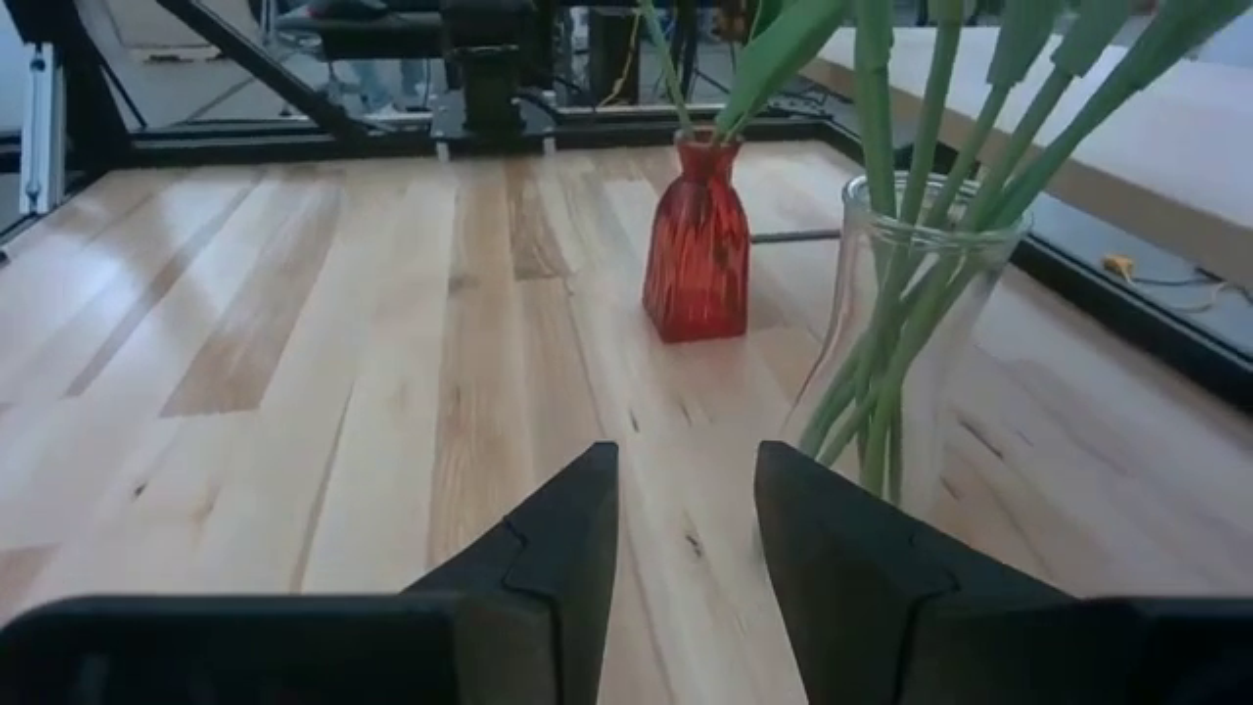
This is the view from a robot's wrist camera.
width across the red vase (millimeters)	54
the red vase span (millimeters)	109
